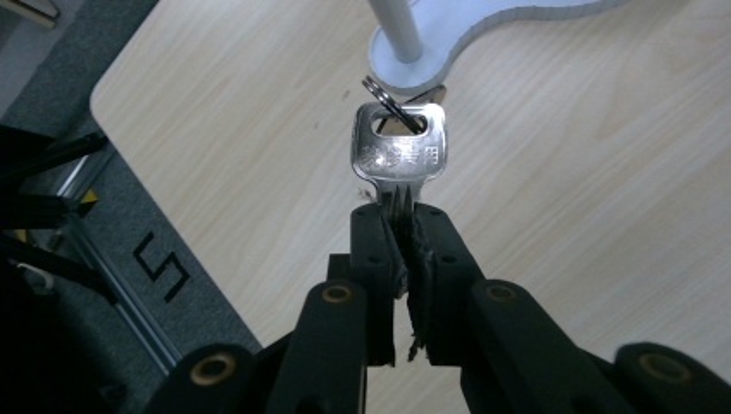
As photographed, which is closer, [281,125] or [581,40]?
[581,40]

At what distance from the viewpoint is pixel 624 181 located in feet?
0.774

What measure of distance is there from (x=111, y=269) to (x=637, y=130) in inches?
53.20

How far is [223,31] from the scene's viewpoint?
32.6cm

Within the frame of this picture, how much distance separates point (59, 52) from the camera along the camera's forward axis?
1255 millimetres

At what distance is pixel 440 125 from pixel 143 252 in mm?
1231

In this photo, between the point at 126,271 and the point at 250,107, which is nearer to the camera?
the point at 250,107

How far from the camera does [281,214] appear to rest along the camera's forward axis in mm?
304

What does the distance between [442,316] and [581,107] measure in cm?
22.6

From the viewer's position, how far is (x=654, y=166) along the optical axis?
232mm

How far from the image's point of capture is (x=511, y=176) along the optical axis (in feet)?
0.837

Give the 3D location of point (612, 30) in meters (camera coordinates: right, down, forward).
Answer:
(0.160, -0.115, 0.241)

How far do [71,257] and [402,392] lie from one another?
1.350 metres

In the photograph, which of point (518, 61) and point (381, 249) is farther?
point (518, 61)

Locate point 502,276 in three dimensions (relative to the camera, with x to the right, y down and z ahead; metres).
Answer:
(0.093, 0.047, 0.255)

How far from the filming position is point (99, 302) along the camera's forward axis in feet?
3.818

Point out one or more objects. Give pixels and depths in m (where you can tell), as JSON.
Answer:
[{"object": "metal ring", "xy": [393, 102]}, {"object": "key", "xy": [397, 156], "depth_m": 0.114}, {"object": "post", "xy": [397, 38], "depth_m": 0.233}]

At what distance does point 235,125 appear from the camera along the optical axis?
1.047 feet
